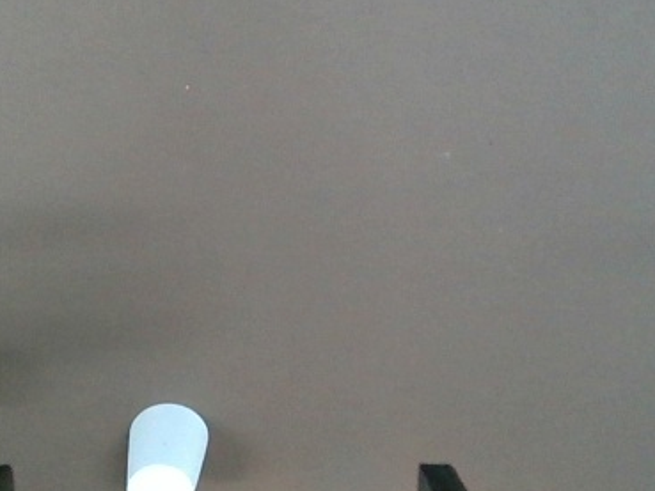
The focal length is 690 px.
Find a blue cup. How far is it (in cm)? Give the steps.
Position in the image: (167, 458)
Endpoints: (126, 453), (200, 468)
Size in pixels = √((200 - 126)² + (468 - 453)²) = 76 px
True size ≈ 6.8 cm
Distance = focal length × true size / size in pixels = 690 × 6.8 / 76 = 61.7 cm
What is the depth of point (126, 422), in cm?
66.4
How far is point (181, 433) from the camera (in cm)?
62.7
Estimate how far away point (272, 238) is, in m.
0.601
